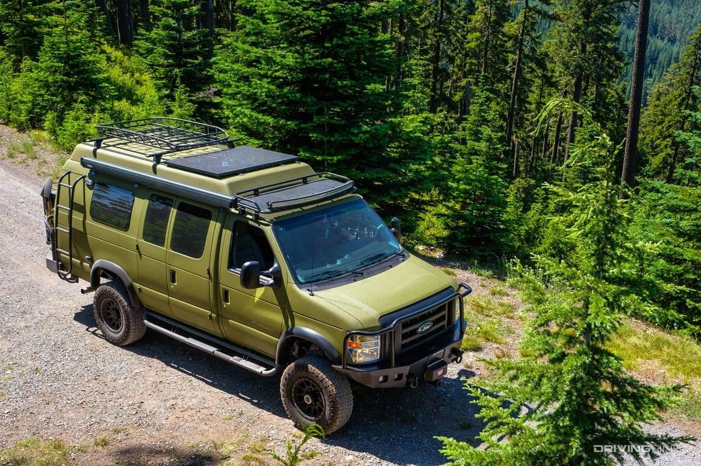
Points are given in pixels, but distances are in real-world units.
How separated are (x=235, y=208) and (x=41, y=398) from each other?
137 inches

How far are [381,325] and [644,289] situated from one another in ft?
9.79

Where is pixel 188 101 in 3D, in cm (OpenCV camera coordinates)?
(-556, -452, 2038)

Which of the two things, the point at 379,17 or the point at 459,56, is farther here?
the point at 459,56

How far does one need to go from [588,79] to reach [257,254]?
38240mm

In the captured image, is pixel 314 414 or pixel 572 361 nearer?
pixel 572 361

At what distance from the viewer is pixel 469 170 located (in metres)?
15.0

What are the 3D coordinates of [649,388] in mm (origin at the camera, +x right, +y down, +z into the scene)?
(2128, 1110, 4227)

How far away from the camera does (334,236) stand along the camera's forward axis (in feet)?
24.7

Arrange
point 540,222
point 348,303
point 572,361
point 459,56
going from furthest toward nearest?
point 459,56, point 540,222, point 348,303, point 572,361

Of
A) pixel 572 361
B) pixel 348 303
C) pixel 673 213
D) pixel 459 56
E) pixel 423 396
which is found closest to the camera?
pixel 572 361

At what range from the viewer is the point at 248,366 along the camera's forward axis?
7.29 metres

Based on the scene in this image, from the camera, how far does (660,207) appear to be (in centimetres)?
1237

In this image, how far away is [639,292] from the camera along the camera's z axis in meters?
4.07

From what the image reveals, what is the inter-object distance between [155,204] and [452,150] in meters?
19.6

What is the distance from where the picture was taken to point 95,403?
744 centimetres

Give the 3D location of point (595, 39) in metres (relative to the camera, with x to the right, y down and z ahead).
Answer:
(14.56, -11.50, 35.25)

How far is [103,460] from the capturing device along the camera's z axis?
6.34 metres

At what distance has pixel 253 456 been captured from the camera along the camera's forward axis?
6426mm

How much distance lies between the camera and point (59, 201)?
927cm

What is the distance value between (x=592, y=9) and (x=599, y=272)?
116 feet

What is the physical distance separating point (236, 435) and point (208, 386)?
119 centimetres

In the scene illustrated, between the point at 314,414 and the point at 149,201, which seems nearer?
the point at 314,414
